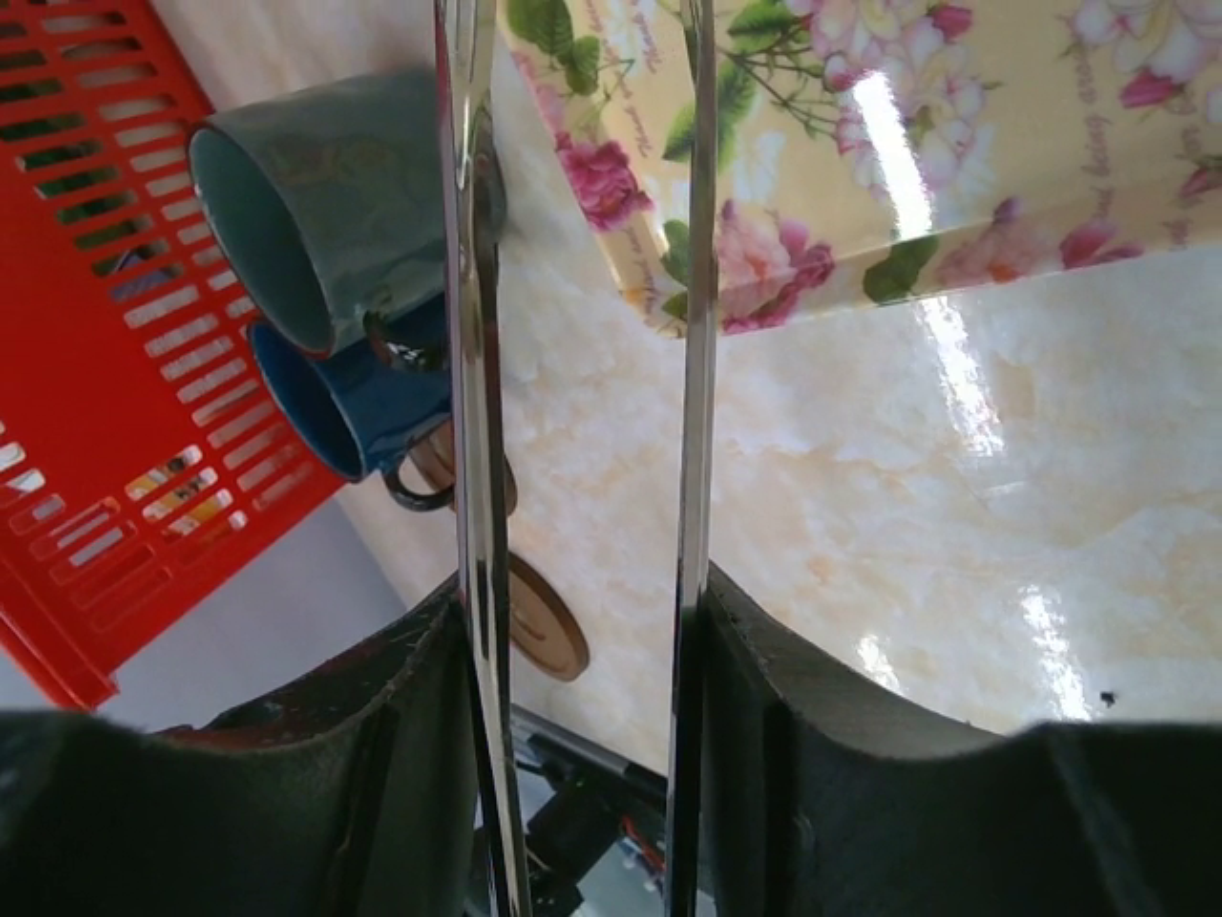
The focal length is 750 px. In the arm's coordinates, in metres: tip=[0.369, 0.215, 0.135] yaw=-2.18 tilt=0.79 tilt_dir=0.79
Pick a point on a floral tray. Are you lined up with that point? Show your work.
Floral tray: at (919, 148)
Going straight down, the gripper lands at: (892, 334)
Error right in the image ≈ -0.004 m
Error up in the image ≈ 0.053 m
Image right, in the arm's axes = (cos(yaw), sin(yaw)) = (cos(-2.18), sin(-2.18)) = (-0.572, -0.820)
Image up, in the arm's axes = (-sin(yaw), cos(yaw)) = (0.820, -0.572)
Move = error right × image right + error up × image up = -0.004 × (-0.572, -0.820) + 0.053 × (0.820, -0.572) = (0.046, -0.027) m
Goal = tip + move = (0.369, 0.215) + (0.046, -0.027) = (0.415, 0.188) m
Length of the move = √(0.046² + (-0.027)²) = 0.053 m
Lined up (within 0.02 m)? 0.053 ≥ 0.02, so no
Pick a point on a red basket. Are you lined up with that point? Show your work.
Red basket: at (155, 469)
Going straight down, the gripper lands at: (892, 334)
Error right in the image ≈ -0.312 m
Error up in the image ≈ -0.166 m
Image right, in the arm's axes = (cos(yaw), sin(yaw)) = (cos(-2.18), sin(-2.18)) = (-0.572, -0.820)
Image up, in the arm's axes = (-sin(yaw), cos(yaw)) = (0.820, -0.572)
Move = error right × image right + error up × image up = -0.312 × (-0.572, -0.820) + (-0.166) × (0.820, -0.572) = (0.042, 0.351) m
Goal = tip + move = (0.369, 0.215) + (0.042, 0.351) = (0.411, 0.566) m
Length of the move = √(0.042² + 0.351²) = 0.354 m
Lined up (within 0.02 m)? 0.354 ≥ 0.02, so no
